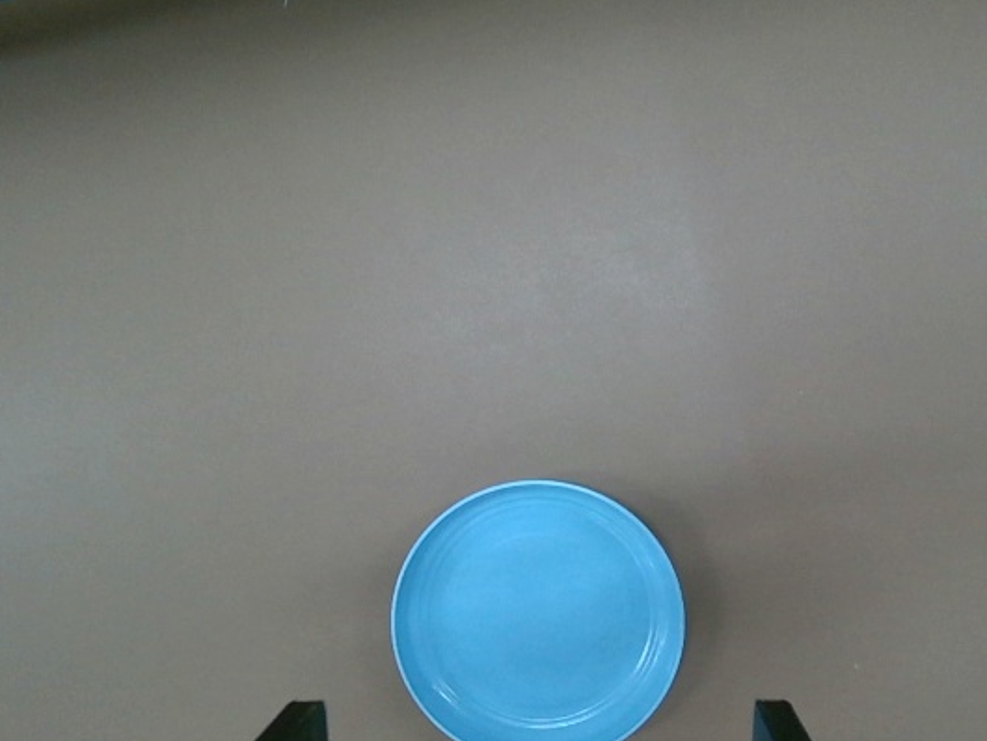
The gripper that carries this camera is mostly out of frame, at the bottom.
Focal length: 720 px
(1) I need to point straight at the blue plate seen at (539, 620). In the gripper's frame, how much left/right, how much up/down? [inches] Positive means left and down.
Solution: [1.0, 3.6]
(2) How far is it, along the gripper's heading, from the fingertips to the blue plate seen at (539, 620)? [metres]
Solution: 0.334
